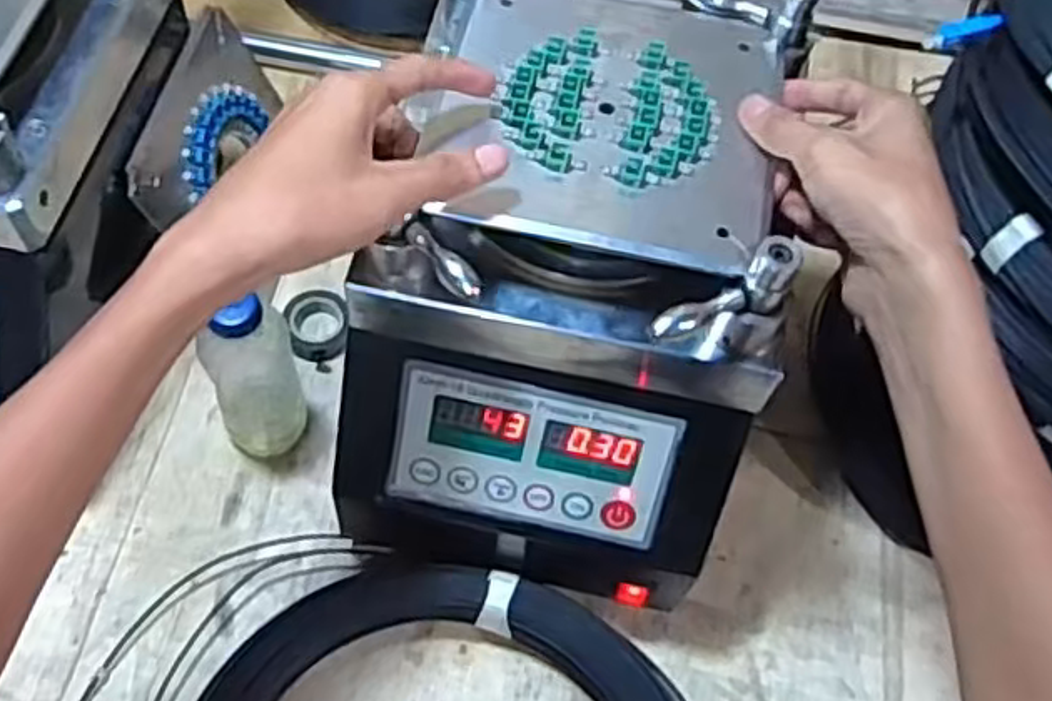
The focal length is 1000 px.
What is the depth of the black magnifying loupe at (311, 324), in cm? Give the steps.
Opposite edges: (317, 289), (317, 368)
Real size ~ 5.9 cm
Size in pixels = 368 - 289 = 79 px
Depth = focal length * real size / size in pixels = 1000 * 5.9 / 79 = 74.7 cm
